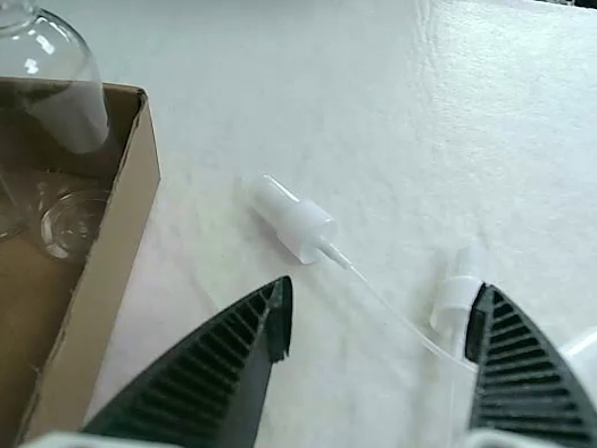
- Which sits further from the lens, pixel (126, 307) or pixel (209, 446)? Tell me briefly.
- Of pixel (209, 446) and pixel (126, 307), the one with the larger depth is pixel (126, 307).
- Which sits further from the lens, pixel (188, 356) or pixel (338, 150)? Tell me briefly.
- Of pixel (338, 150) and pixel (188, 356), the one with the larger depth is pixel (338, 150).
- What is the distance between the camera and pixel (176, 184)? Tell me briefly.
- Pixel (176, 184) lies at roughly 24.3 centimeters from the camera.
- What depth does the camera see pixel (160, 46) at? Tell me briefly.
- The camera is separated from pixel (160, 46) by 30.3 centimeters.
- How long would a straight line from pixel (160, 46) to pixel (176, 184) be? Tell me briefly.
- Between pixel (160, 46) and pixel (176, 184), the distance is 10.7 centimeters.
- Report the depth value at pixel (339, 140). Tell me briefly.
- Pixel (339, 140) sits 27.0 centimeters from the camera.
